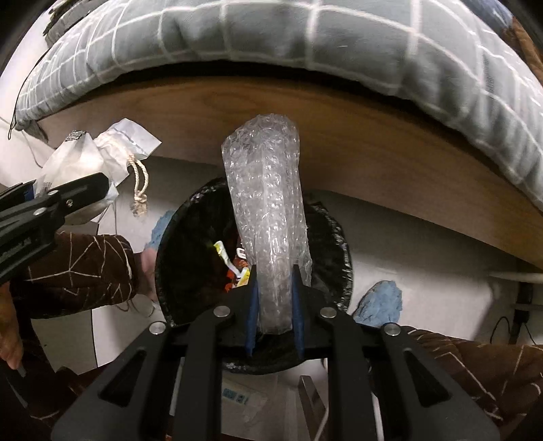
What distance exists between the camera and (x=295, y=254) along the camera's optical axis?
120 millimetres

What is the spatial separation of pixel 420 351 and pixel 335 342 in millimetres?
31

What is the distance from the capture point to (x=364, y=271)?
19.28 inches

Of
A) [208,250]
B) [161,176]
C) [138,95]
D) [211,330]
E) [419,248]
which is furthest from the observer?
[161,176]

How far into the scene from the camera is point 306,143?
19.4cm

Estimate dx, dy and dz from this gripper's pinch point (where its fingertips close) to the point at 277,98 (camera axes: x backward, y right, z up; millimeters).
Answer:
(-15, 0, 132)

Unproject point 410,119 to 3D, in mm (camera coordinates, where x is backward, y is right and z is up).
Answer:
(-119, 100, 76)

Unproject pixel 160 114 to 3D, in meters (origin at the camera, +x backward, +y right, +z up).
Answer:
(-0.189, -0.132, 0.122)

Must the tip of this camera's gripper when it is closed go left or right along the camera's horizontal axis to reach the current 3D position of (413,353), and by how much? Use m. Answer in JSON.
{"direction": "right", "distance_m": 0.044}

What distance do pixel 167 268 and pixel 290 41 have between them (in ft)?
1.03

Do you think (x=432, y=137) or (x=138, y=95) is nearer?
(x=432, y=137)

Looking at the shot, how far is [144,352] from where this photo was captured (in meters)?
0.05

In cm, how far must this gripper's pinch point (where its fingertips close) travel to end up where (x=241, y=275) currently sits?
27.6

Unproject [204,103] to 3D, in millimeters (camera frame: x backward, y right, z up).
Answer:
(-165, -67, 110)

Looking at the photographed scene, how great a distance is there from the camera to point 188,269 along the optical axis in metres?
0.34

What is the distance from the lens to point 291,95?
137 millimetres

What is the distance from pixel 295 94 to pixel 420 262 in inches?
22.14

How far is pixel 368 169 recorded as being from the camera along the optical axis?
0.663 ft

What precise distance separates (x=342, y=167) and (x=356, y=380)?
208 mm

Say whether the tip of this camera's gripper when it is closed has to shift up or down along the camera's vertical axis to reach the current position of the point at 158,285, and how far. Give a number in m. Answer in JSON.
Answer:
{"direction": "down", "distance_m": 0.058}

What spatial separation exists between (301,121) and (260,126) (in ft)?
0.19

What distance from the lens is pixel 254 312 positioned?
8.0 centimetres

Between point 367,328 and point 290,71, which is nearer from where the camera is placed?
point 367,328

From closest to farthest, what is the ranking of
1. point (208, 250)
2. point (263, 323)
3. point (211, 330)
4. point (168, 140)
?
point (211, 330)
point (263, 323)
point (168, 140)
point (208, 250)

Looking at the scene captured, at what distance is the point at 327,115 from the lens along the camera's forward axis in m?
0.15

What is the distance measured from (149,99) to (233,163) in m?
0.15

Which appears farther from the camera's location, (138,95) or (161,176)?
(161,176)
